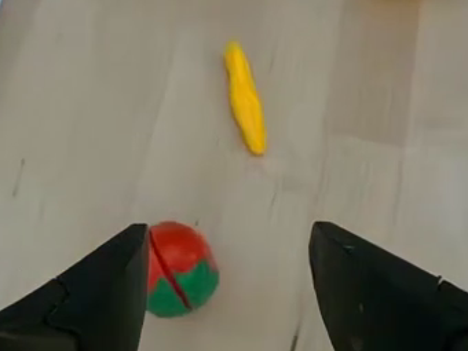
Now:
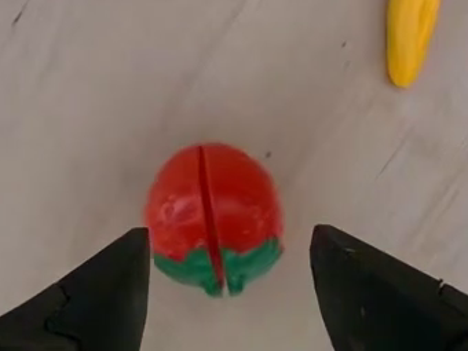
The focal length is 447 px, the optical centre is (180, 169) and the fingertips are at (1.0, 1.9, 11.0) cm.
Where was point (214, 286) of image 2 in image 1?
[176, 310]
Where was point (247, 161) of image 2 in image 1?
[182, 228]
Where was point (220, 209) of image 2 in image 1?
[169, 258]
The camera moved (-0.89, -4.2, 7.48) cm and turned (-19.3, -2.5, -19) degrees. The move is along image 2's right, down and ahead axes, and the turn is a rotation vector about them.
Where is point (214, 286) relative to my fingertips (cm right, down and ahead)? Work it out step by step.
In image 1: (176, 310)
Lens distortion: small
With the camera's turn undone = (176, 310) rotated by (19.3, 2.5, 19) degrees = (176, 152)
Shift in y = 152 - 286 = -134 px
Pixels from centre = 152 - 169 = -17 px
Depth = (focal length * move down - pixels from centre * move ahead) / shift = (447 * (-4.2) - (-17) * 7.48) / (-134) = (-1877.4 - (-127.16)) / (-134) = -1750.24 / (-134) = 13.1 cm
Right of the camera = (x - centre x) * depth / focal length = (214 - 180) * 13.1 / 447 = 1.0 cm
Down from the camera = (y - centre y) * depth / focal length = (286 - 169) * 13.1 / 447 = 3.4 cm
Offset = (right, down, depth) - fingertips = (1.0, 3.4, 13.1) - (1.0, 1.9, 11.0) = (0.0, 1.5, 2.1) cm
Between the fingers? no
